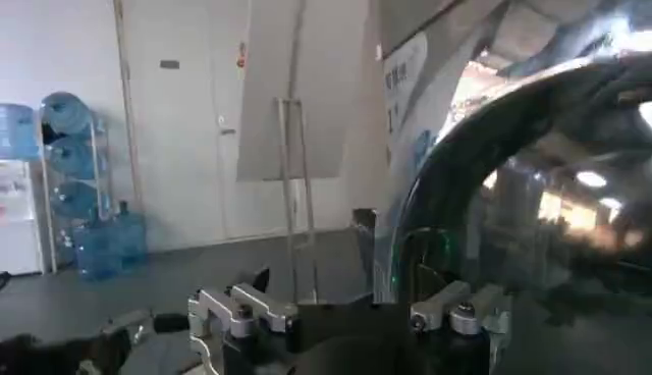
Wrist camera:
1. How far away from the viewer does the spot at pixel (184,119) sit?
289.0 cm.
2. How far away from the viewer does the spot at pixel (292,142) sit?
147.3 cm.
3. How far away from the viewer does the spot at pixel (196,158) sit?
293.7 cm.
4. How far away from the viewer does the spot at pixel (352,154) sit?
326.4 cm.
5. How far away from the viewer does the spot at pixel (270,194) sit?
313.8 cm.
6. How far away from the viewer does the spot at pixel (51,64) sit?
259.4 cm.
